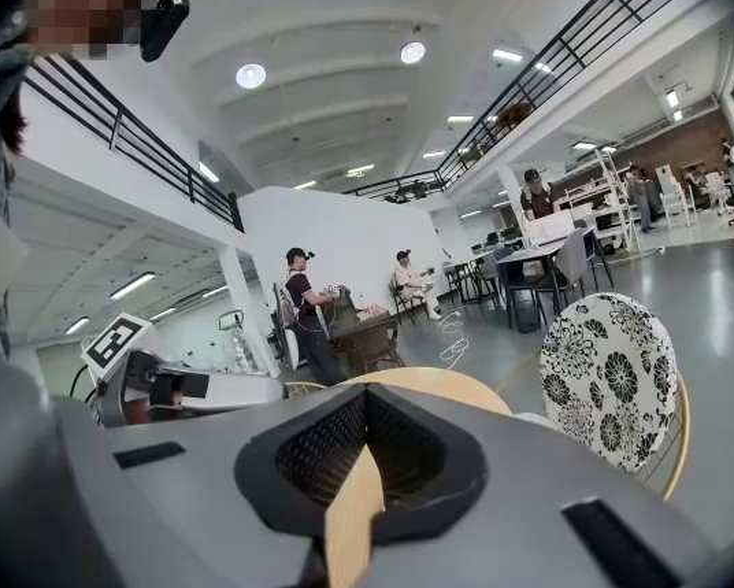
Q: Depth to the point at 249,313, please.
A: About 3041 mm.
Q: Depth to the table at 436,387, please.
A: About 456 mm.
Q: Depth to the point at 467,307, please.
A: About 3274 mm.
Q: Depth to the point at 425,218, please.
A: About 4213 mm.
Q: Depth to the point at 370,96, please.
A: About 3745 mm.
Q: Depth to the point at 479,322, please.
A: About 2462 mm.
